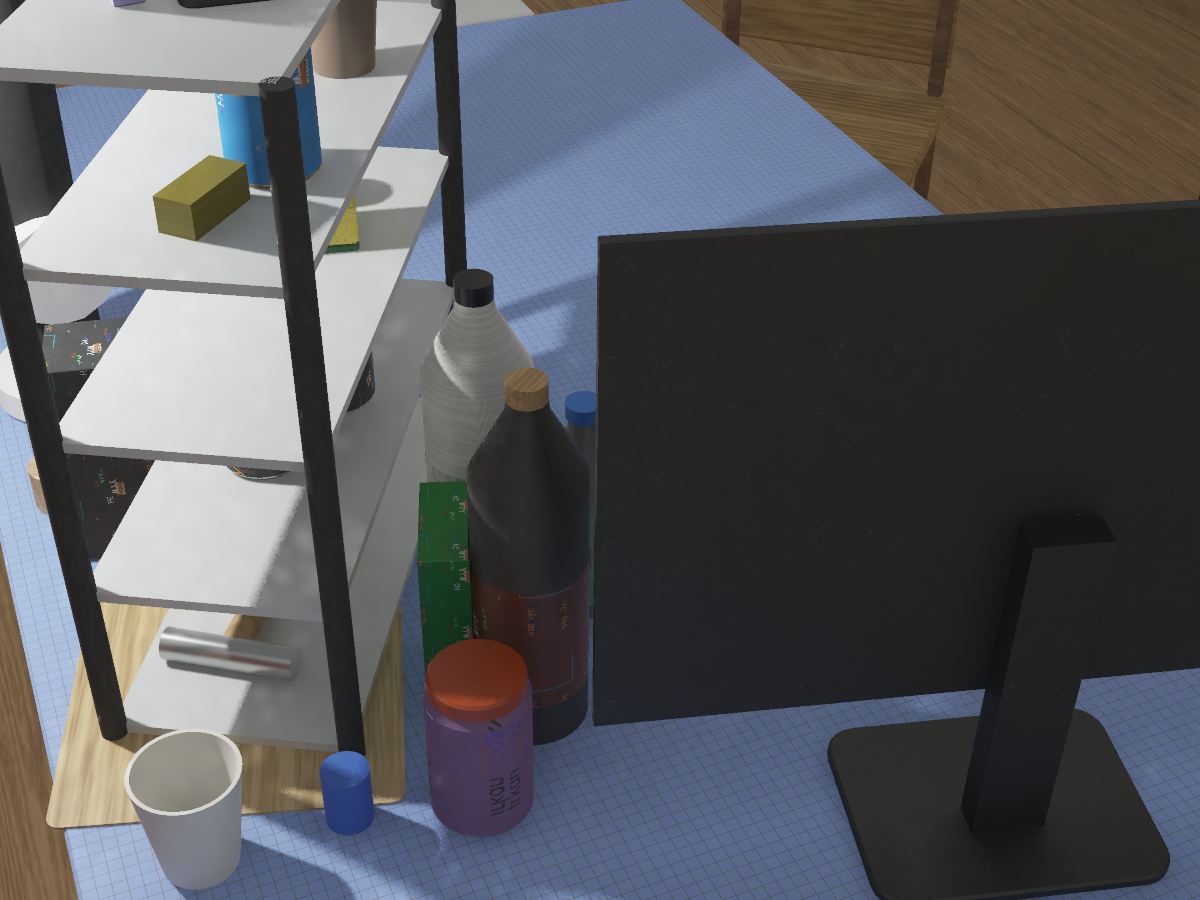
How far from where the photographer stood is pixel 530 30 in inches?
94.37

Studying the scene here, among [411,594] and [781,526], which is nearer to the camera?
[781,526]

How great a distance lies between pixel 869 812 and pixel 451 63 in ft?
2.313

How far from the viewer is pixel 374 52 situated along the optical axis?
1.273m

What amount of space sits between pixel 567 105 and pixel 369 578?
0.978 meters

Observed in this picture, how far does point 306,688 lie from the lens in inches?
51.49

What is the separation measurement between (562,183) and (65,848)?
1.069m

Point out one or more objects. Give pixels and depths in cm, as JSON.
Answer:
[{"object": "cup", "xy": [186, 785], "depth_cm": 118.1}, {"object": "box", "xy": [444, 566], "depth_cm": 119.3}]

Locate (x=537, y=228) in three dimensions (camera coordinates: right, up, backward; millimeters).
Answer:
(-73, 258, -1928)

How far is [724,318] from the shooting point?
93.2 centimetres

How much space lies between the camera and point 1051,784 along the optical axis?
1177 mm

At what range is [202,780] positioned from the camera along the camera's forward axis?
3.874 feet

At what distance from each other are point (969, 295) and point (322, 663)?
63.5 cm

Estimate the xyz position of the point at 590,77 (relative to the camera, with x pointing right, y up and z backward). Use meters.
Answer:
(-0.013, 0.511, -2.268)

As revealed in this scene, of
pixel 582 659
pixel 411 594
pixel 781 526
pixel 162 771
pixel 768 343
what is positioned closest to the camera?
pixel 768 343

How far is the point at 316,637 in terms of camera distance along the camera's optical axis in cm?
135.5

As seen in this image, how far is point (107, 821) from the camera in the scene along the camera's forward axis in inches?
47.57

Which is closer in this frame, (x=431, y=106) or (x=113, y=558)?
(x=113, y=558)
